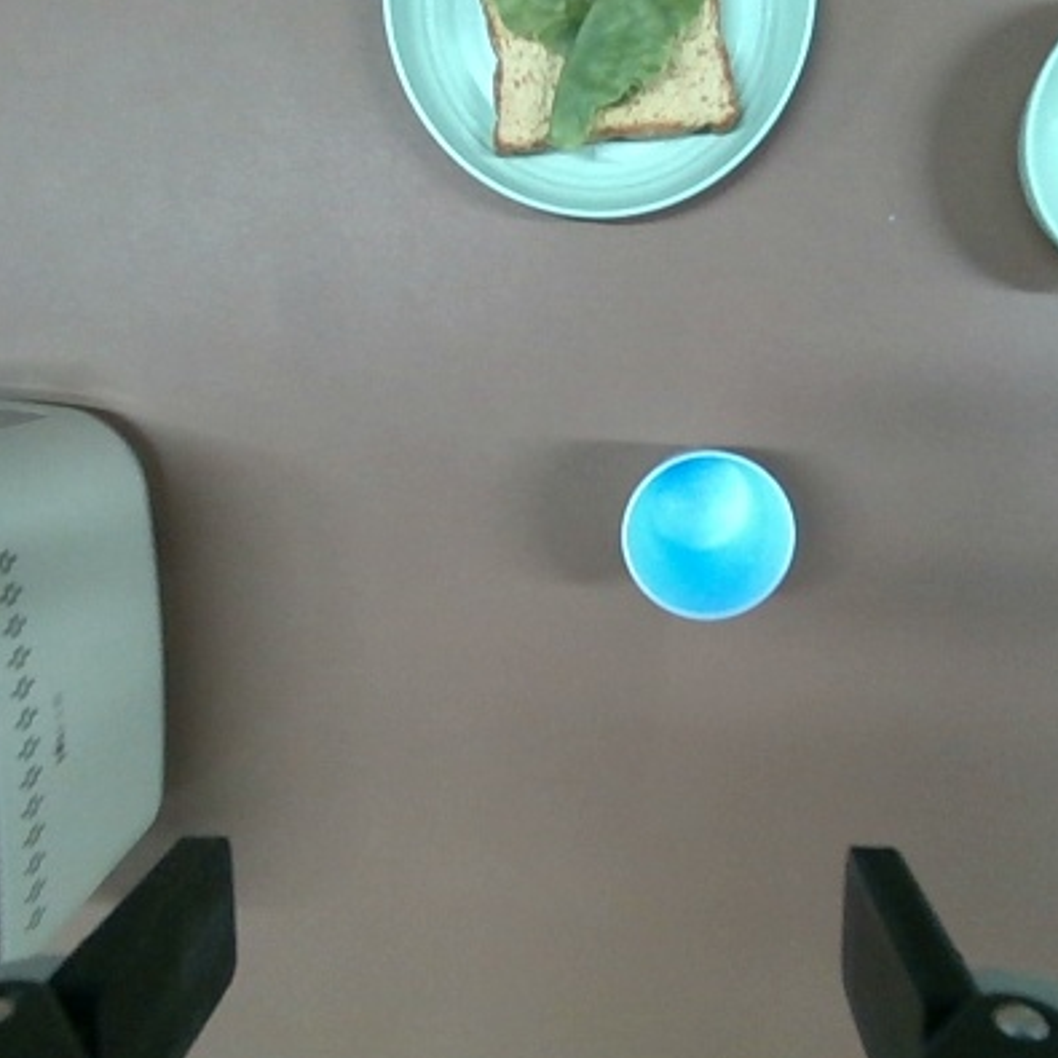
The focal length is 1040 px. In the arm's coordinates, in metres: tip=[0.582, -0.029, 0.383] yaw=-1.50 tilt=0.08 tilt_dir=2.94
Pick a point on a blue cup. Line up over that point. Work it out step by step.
Blue cup: pixel (708, 526)
Where the gripper would land: (602, 503)
Gap right in the picture ≈ 0.055 m
Gap up in the picture ≈ -0.012 m
Picture right, in the arm's axes = (cos(yaw), sin(yaw)) = (cos(-1.50), sin(-1.50)) = (0.071, -0.997)
Picture up, in the arm's axes = (-sin(yaw), cos(yaw)) = (0.997, 0.071)
Move = gap right × picture right + gap up × picture up = 0.055 × (0.071, -0.997) + (-0.012) × (0.997, 0.071) = (-0.008, -0.056) m
Goal = tip + move = (0.582, -0.029) + (-0.008, -0.056) = (0.574, -0.085) m
Length of the move = √((-0.008)² + (-0.056)²) = 0.057 m
Already lined up (within 0.02 m)? 0.057 ≥ 0.02, so no
